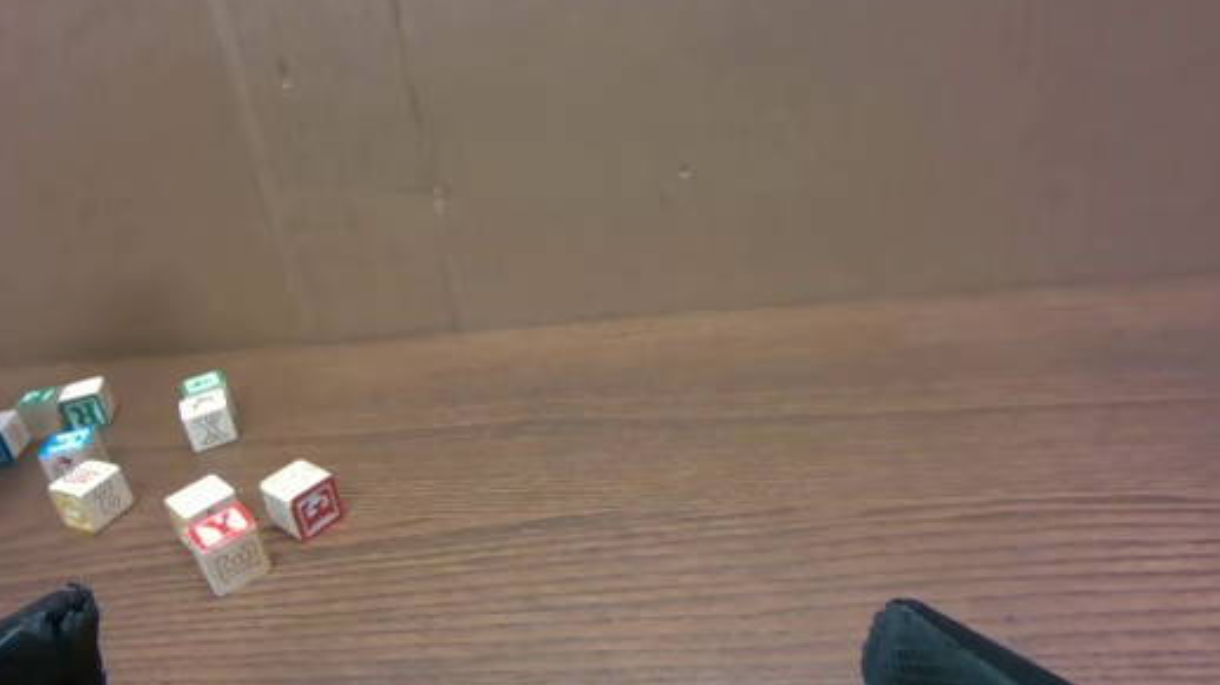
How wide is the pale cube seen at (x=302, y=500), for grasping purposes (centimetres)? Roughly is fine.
4
